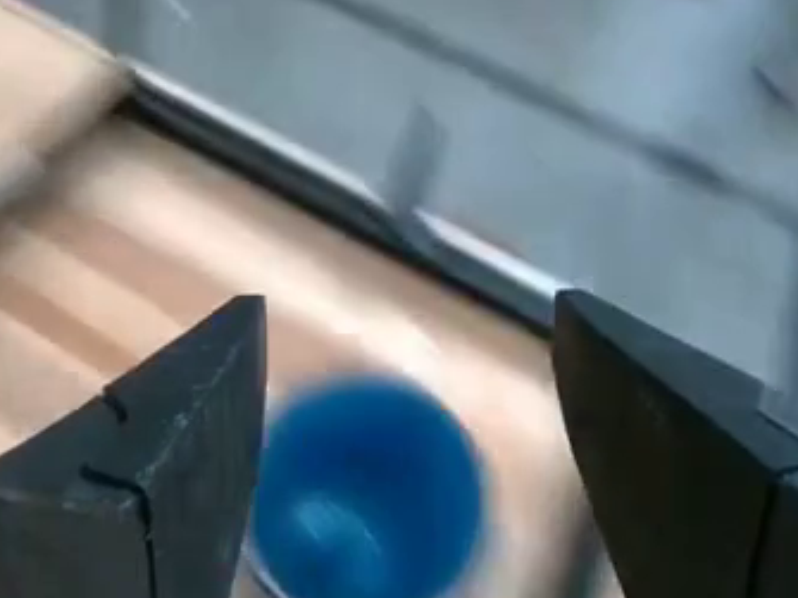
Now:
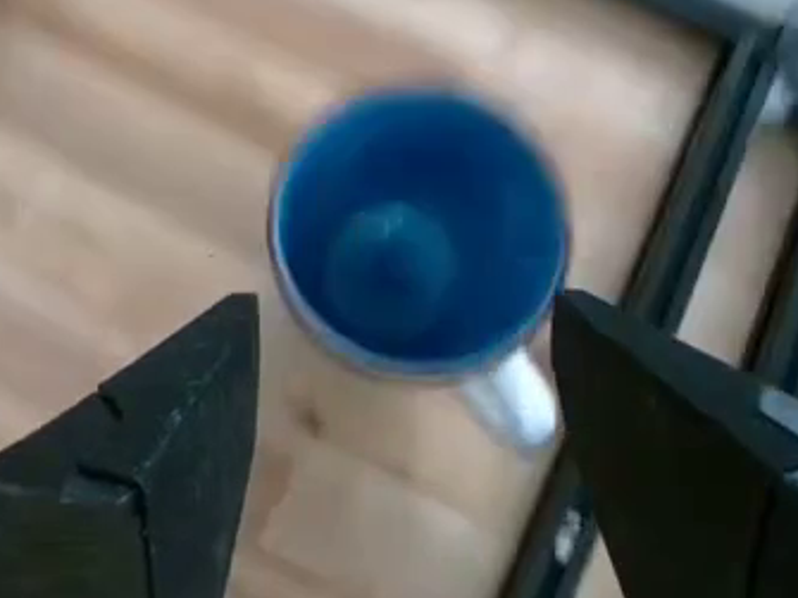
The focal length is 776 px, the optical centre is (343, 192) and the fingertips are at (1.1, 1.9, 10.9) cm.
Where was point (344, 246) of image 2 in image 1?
[274, 542]
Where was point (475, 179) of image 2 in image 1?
[410, 469]
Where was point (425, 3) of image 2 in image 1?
[363, 319]
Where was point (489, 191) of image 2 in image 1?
[423, 479]
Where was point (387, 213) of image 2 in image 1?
[317, 510]
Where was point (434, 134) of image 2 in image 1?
[377, 425]
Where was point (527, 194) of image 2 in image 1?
[457, 474]
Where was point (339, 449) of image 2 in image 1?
out of view
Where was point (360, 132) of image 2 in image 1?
[316, 414]
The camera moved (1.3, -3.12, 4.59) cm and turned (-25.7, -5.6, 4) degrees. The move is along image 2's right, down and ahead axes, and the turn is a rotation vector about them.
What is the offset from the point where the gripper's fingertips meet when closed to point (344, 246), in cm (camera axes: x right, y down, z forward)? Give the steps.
Same point in image 1: (274, 542)
Lens distortion: small
With the camera's turn undone = (274, 542) rotated by (25.7, 5.6, -4) degrees = (365, 173)
Disparity in y = 173 - 246 = -73 px
Pixels from centre = 173 - 192 = -19 px
Depth = (focal length * move down - pixels from centre * move ahead) / disparity = (776 * (-3.12) - (-19) * 4.59) / (-73) = (-2421.12 - (-87.21)) / (-73) = -2333.91 / (-73) = 32.0 cm
Right of the camera = (x - centre x) * depth / focal length = (344 - 343) * 32.0 / 776 = 0.0 cm
Down from the camera = (y - centre y) * depth / focal length = (246 - 192) * 32.0 / 776 = 2.2 cm
From the fingertips = (right, down, depth) - fingertips = (0.0, 2.2, 32.0) - (1.1, 1.9, 10.9) = (-1.1, 0.3, 21.1) cm
Between the fingers? no
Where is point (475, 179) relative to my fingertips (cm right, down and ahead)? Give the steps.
Same point in image 1: (410, 469)
Lens distortion: small
With the camera's turn undone = (410, 469) rotated by (25.7, 5.6, -4) degrees = (489, 103)
Disparity in y = 103 - 179 = -76 px
Pixels from centre = 103 - 192 = -89 px
Depth = (focal length * move down - pixels from centre * move ahead) / disparity = (776 * (-3.12) - (-89) * 4.59) / (-76) = (-2421.12 - (-408.51)) / (-76) = -2012.61 / (-76) = 26.5 cm
Right of the camera = (x - centre x) * depth / focal length = (475 - 343) * 26.5 / 776 = 4.5 cm
Down from the camera = (y - centre y) * depth / focal length = (179 - 192) * 26.5 / 776 = -0.4 cm
From the fingertips = (right, down, depth) - fingertips = (4.5, -0.4, 26.5) - (1.1, 1.9, 10.9) = (3.4, -2.3, 15.6) cm
Between the fingers? no
